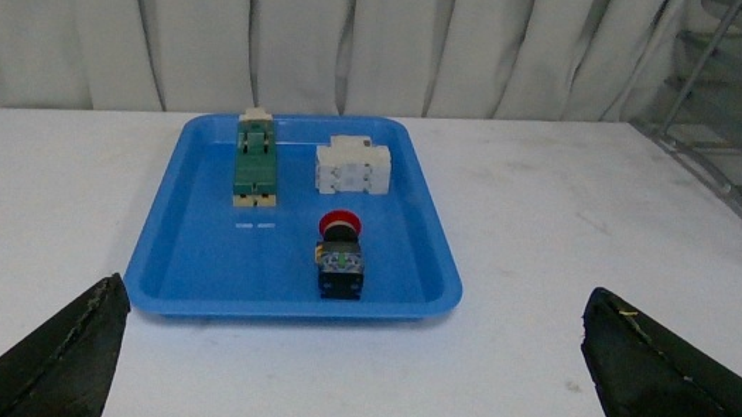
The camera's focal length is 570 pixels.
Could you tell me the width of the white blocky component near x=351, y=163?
Approximately 3.0 in.
